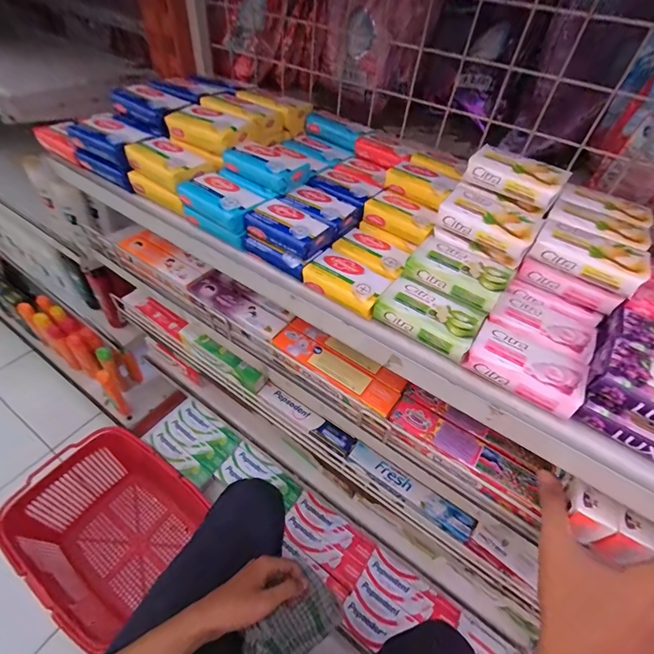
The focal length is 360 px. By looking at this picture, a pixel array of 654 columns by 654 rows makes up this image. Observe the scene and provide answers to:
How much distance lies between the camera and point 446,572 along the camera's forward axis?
22.51 inches

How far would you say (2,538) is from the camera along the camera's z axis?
28.74 inches

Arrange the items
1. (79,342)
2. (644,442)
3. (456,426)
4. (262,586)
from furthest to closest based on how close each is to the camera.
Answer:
1. (79,342)
2. (262,586)
3. (456,426)
4. (644,442)

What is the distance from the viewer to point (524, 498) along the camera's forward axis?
0.331 metres

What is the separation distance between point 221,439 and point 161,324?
0.423m

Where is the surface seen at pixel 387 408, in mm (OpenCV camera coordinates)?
(66, 88, 384)

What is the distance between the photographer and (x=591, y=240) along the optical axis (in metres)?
0.297

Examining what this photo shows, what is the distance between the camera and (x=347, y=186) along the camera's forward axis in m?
0.394

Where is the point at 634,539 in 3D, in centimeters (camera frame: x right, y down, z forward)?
(24.0, 16.6, 27.7)

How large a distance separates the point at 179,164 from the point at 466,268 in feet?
1.013

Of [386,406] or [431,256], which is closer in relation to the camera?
[431,256]

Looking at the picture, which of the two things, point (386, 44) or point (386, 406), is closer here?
point (386, 406)

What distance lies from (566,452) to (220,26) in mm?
710

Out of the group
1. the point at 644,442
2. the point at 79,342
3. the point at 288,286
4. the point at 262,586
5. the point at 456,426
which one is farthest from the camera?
the point at 79,342

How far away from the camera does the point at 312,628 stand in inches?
18.18

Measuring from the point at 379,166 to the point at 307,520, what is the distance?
756 millimetres

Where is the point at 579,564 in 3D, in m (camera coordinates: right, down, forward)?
(0.191, 0.179, 0.268)

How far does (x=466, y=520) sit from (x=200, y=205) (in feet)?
1.623

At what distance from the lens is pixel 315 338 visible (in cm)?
43.5

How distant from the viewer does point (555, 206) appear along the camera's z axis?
13.02 inches

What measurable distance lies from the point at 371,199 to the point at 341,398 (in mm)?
223

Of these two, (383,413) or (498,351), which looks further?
(383,413)

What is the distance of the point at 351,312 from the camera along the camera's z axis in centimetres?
31.5
